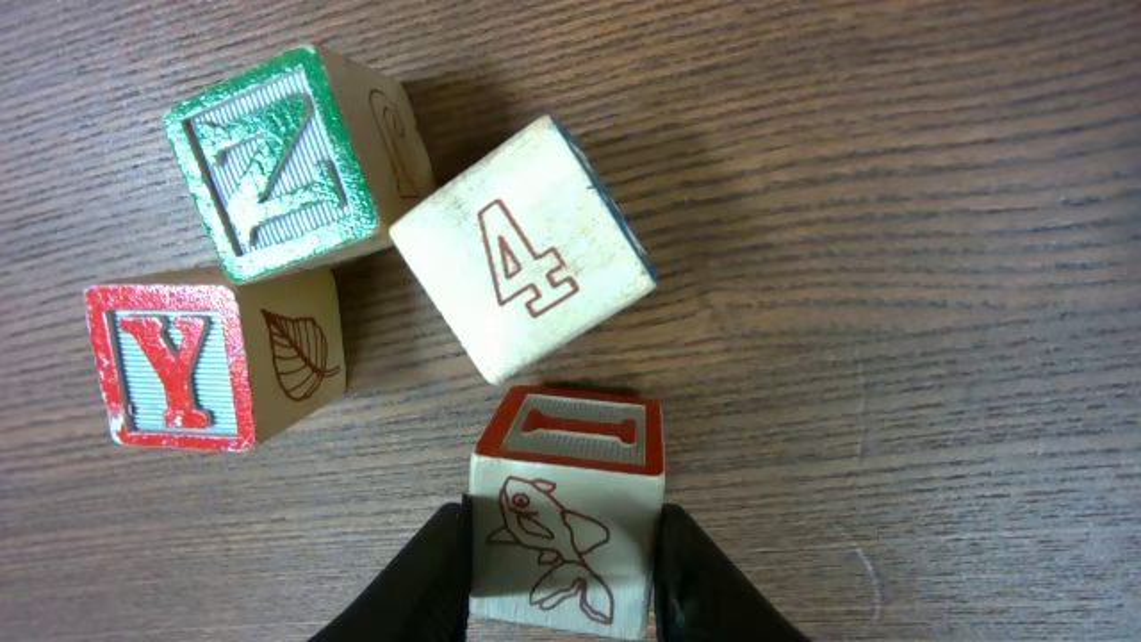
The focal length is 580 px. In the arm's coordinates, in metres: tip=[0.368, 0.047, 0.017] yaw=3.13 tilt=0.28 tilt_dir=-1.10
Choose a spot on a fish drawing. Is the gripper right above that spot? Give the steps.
Fish drawing: pixel (544, 526)
Where the gripper would land: (563, 531)
Gap right in the picture: about -0.002 m
Gap up in the picture: about 0.004 m
Picture right, in the arm's axes = (cos(yaw), sin(yaw)) = (cos(3.13), sin(3.13)) = (-1.000, 0.012)
Picture up, in the arm's axes = (-sin(yaw), cos(yaw)) = (-0.012, -1.000)
Move = gap right * picture right + gap up * picture up = -0.002 * (-1.000, 0.012) + 0.004 * (-0.012, -1.000) = (0.002, -0.004) m
New position = tip + move = (0.368, 0.047) + (0.002, -0.004) = (0.370, 0.043) m
Distance to move = sqrt(0.002^2 + (-0.004)^2) = 0.004 m
Lined up (within 0.02 m)? 0.004 < 0.02, so yes
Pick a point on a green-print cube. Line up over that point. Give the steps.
Green-print cube: pixel (295, 139)
Where the gripper would land: (563, 531)
Gap right in the picture: about -0.041 m
Gap up in the picture: about 0.063 m
Picture right, in the arm's axes = (cos(yaw), sin(yaw)) = (cos(3.13), sin(3.13)) = (-1.000, 0.012)
Picture up, in the arm's axes = (-sin(yaw), cos(yaw)) = (-0.012, -1.000)
Move = gap right * picture right + gap up * picture up = -0.041 * (-1.000, 0.012) + 0.063 * (-0.012, -1.000) = (0.040, -0.063) m
New position = tip + move = (0.368, 0.047) + (0.040, -0.063) = (0.408, -0.016) m
Distance to move = sqrt(0.040^2 + (-0.063)^2) = 0.075 m
Lined up to begin with (within 0.02 m)? 0.075 >= 0.02, so no
